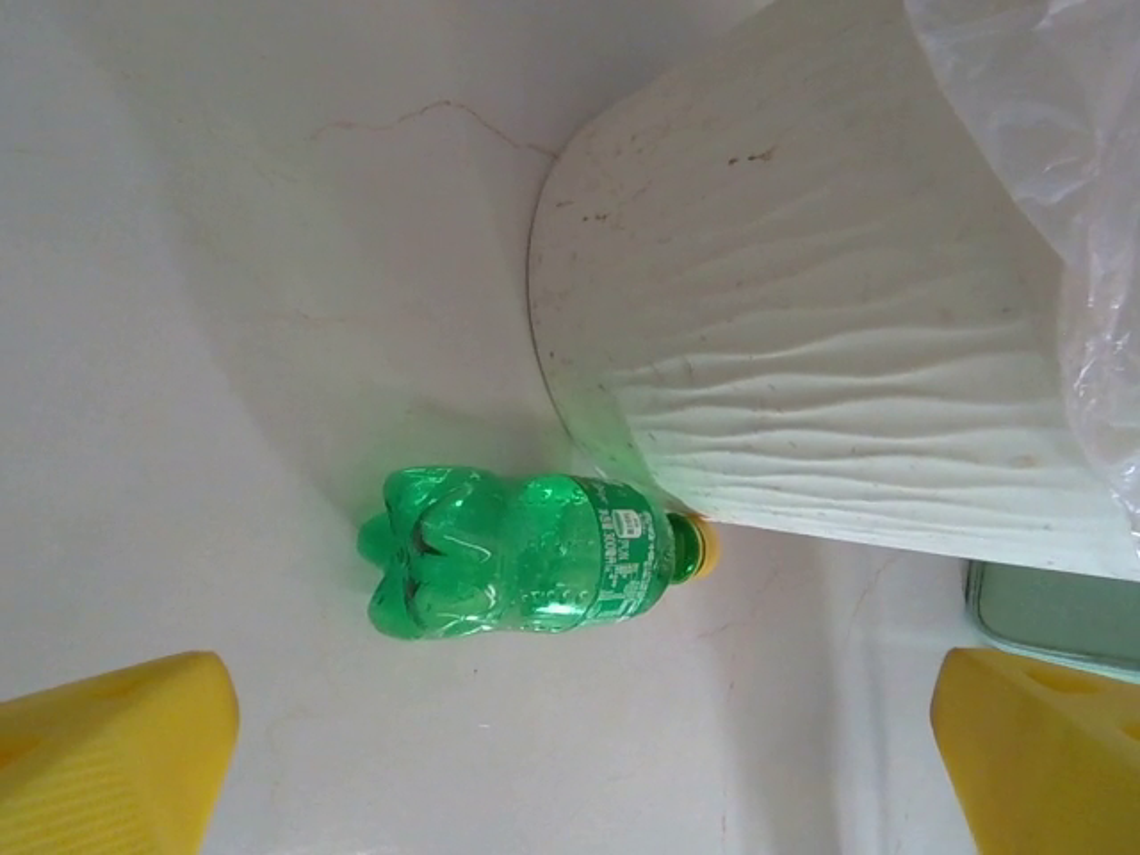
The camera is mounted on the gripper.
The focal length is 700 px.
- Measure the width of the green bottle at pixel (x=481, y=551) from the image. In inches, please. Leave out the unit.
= 2.1
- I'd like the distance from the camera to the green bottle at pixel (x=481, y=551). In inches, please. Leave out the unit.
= 8.8
